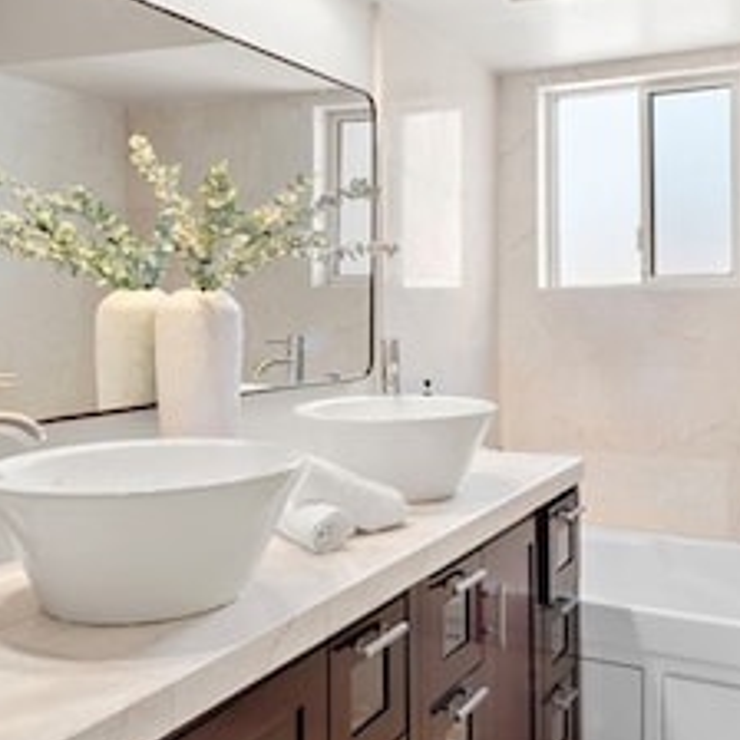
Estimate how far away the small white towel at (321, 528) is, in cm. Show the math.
Edges: (276, 528), (355, 528)
Actual size ≈ 13.8 cm
Apparent size = 355 - 276 = 79 px
Focal length ≈ 940 px
Depth = focal length · actual size / apparent size = 940 · 13.8 / 79 = 164.2 cm
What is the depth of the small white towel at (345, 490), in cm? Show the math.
Edges: (300, 479), (405, 523)
Actual size ≈ 21.1 cm
Apparent size = √((405 - 300)² + (523 - 479)²) = 114 px
Depth = focal length · actual size / apparent size = 940 · 21.1 / 114 = 174.0 cm
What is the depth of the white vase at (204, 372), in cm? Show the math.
Edges: (198, 289), (198, 437)
Actual size ≈ 28.1 cm
Apparent size = 437 - 289 = 148 px
Depth = focal length · actual size / apparent size = 940 · 28.1 / 148 = 178.5 cm
